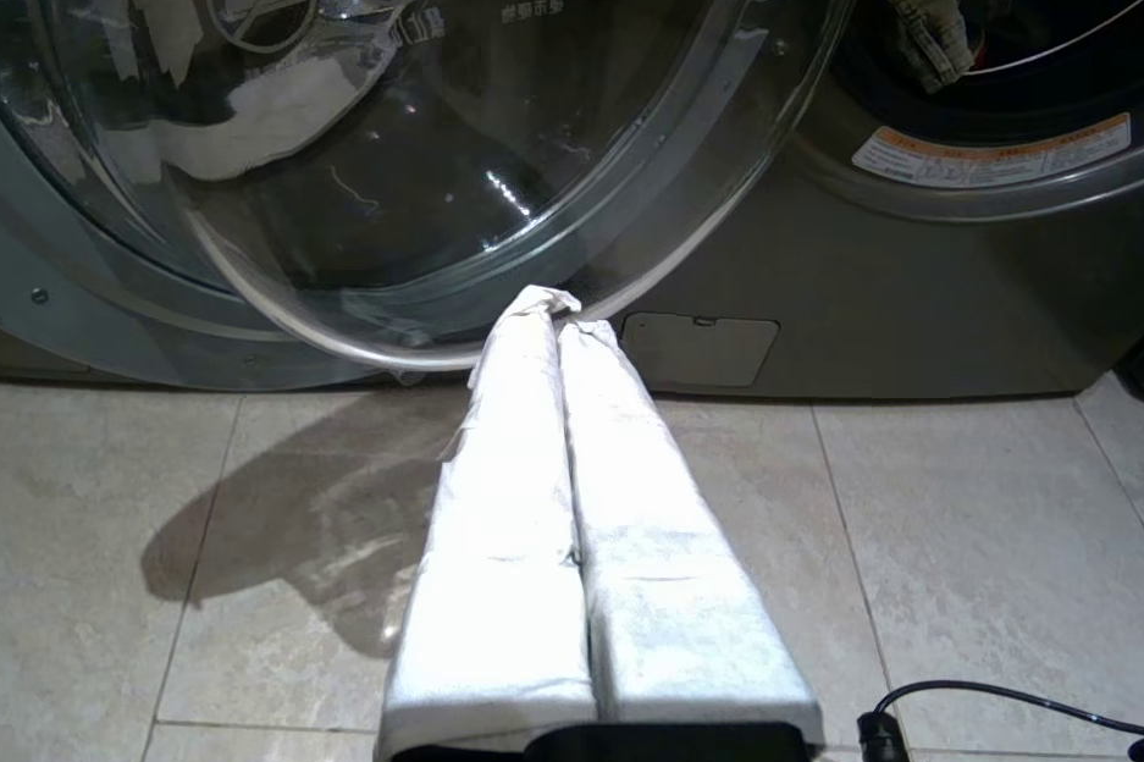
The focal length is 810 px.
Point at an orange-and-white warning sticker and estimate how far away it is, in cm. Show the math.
Pixel: (934, 165)
Edge pixels: (852, 162), (1128, 145)
Span in the image = √((1128 - 852)² + (162 - 145)²) = 277 px
Physical span ≈ 24.1 cm
Distance from the camera = focal length · physical span / span in the image = 810 · 24.1 / 277 = 70.5 cm
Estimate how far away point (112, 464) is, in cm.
86.8
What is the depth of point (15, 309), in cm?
38.5
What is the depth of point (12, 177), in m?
0.338
